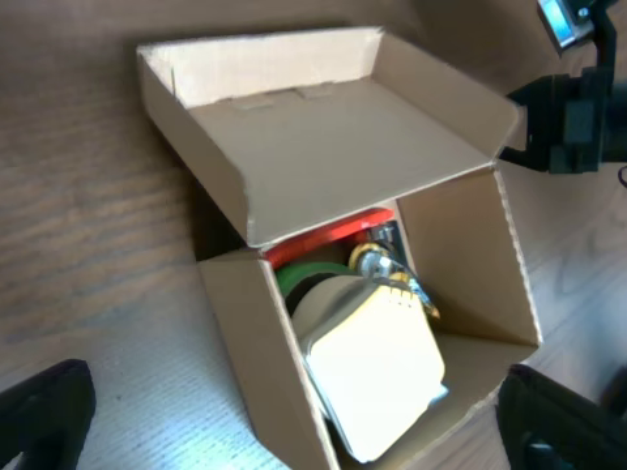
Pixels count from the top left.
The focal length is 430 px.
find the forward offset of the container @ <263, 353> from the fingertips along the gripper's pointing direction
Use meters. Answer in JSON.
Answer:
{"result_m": 0.108}
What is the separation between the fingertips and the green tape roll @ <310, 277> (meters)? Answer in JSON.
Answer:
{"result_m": 0.166}
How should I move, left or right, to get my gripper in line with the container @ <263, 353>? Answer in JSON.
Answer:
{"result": "left"}
